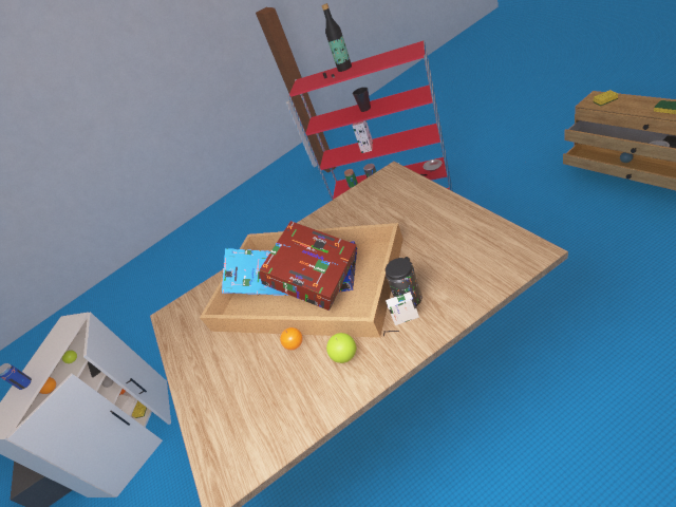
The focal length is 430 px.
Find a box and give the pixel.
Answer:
(402, 308)

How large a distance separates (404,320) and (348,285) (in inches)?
9.02

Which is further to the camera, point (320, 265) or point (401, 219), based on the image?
point (401, 219)

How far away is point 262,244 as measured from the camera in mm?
1672

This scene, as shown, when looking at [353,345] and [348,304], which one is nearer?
[353,345]

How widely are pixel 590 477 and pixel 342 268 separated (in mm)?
1222

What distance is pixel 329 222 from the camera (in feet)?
5.525

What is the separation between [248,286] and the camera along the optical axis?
1.420 m

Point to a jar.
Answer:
(402, 279)

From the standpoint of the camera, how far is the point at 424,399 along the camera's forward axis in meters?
1.994

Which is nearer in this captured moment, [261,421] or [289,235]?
[261,421]

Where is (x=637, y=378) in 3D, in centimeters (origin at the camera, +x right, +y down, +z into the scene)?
(122.2, 51.1, 176.2)

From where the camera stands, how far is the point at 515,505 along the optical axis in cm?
158.8

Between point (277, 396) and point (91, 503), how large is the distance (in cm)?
170.1

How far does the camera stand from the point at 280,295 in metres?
1.450

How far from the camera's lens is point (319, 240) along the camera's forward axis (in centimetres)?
136.0

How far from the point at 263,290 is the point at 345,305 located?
0.944ft

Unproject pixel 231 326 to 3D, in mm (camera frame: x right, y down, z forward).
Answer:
(-343, 237, 1396)

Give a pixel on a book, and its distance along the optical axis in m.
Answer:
(245,273), 1.430 m

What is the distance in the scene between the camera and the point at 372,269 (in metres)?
1.412
